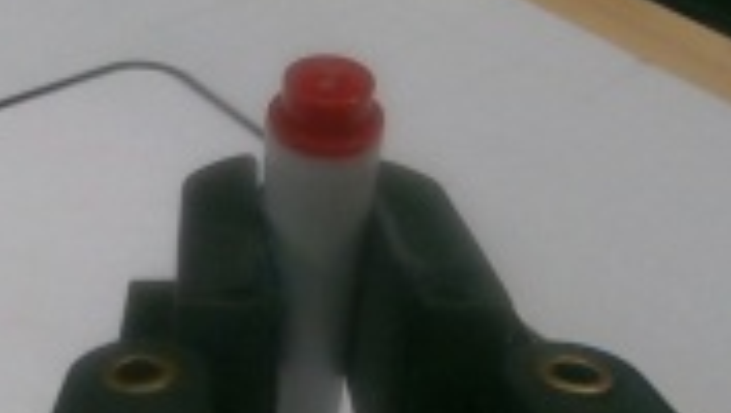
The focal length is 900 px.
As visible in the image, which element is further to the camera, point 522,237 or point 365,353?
point 522,237

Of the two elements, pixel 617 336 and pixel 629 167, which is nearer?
pixel 617 336

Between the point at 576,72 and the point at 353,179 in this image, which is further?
the point at 576,72

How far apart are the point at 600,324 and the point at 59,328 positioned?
0.465ft

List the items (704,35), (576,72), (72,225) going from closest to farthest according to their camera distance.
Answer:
(72,225) < (576,72) < (704,35)

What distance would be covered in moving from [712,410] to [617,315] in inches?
1.32

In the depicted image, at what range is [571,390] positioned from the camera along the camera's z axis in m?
0.07

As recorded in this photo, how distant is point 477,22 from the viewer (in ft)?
1.23

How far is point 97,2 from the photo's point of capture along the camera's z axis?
0.33 meters

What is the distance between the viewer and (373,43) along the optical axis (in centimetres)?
34.3

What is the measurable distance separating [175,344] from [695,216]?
25.5 centimetres

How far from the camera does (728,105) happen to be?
14.20 inches

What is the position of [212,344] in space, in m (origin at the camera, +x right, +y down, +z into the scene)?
(-0.013, 0.012, 0.076)

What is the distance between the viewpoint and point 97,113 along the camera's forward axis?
27.0cm

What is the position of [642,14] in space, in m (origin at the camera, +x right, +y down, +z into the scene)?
(0.130, -0.092, 0.454)

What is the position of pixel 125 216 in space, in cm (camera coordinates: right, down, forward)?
(-6.5, 0.3, 23.8)

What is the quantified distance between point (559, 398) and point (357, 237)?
28mm

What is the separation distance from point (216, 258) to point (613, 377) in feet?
0.12

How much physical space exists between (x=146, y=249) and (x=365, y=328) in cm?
15.0

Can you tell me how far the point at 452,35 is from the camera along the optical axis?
1.185 feet

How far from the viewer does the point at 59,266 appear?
0.22m

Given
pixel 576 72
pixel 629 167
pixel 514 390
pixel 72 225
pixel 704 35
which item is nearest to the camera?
pixel 514 390

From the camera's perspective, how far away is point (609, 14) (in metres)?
0.45
